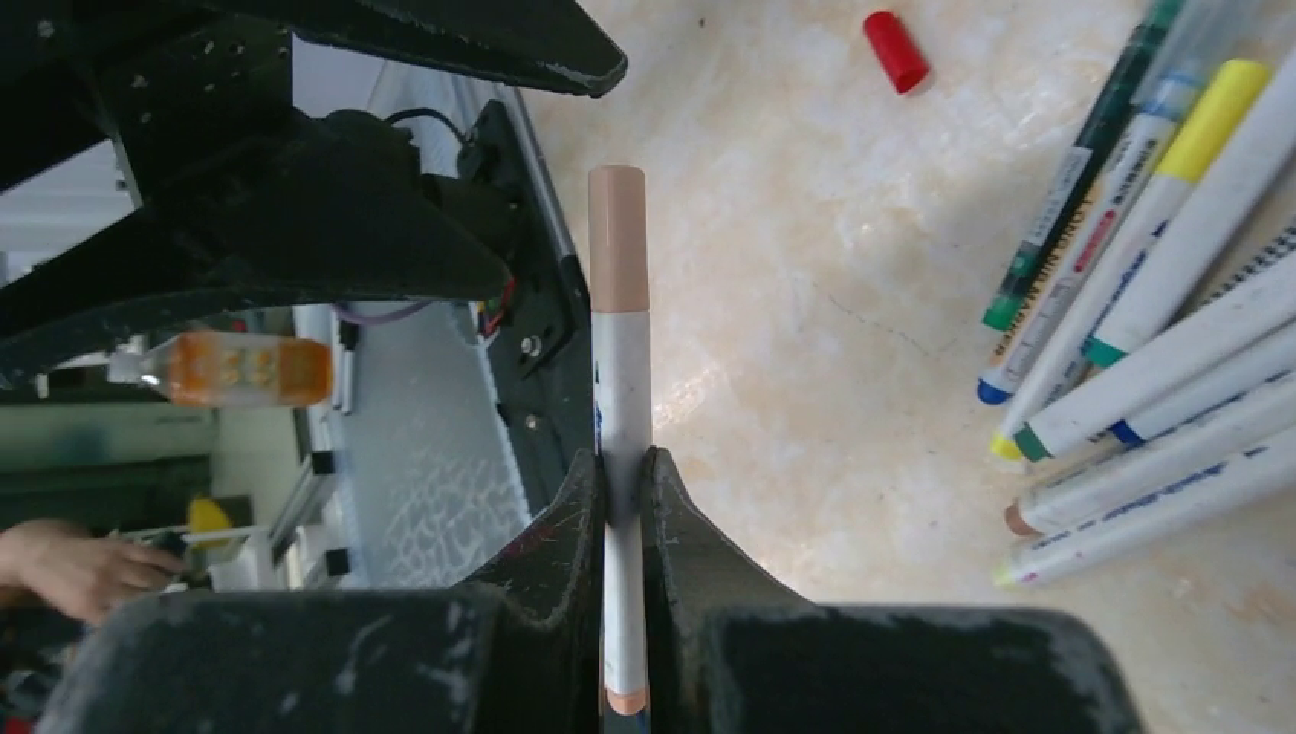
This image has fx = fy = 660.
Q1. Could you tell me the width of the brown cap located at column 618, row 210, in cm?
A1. 1.2 centimetres

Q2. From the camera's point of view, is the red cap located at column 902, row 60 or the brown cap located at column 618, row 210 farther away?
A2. the red cap

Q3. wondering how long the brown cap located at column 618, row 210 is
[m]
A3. 0.030 metres

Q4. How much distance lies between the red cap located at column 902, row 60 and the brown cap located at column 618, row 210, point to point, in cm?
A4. 16.1 centimetres

